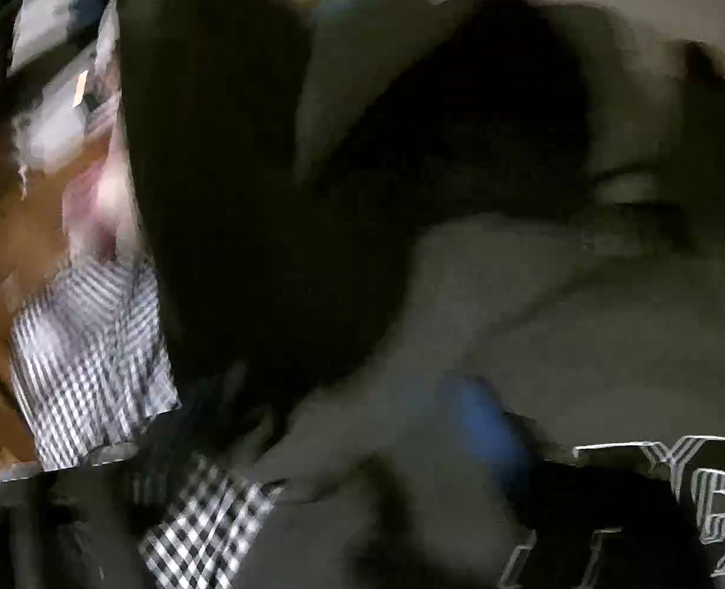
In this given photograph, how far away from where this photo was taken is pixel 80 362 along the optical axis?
0.37 metres

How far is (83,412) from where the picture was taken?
0.31 meters

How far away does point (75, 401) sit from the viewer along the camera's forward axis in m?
0.33

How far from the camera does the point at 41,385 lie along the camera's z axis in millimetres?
355

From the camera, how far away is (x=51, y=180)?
0.51 m

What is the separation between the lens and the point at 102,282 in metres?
0.47

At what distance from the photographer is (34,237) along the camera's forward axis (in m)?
0.47

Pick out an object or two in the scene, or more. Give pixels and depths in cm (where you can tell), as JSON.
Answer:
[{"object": "checked sheet", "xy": [91, 355], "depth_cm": 37.5}, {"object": "sweatshirt", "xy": [576, 355]}]

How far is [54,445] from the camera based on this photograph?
28.2 cm
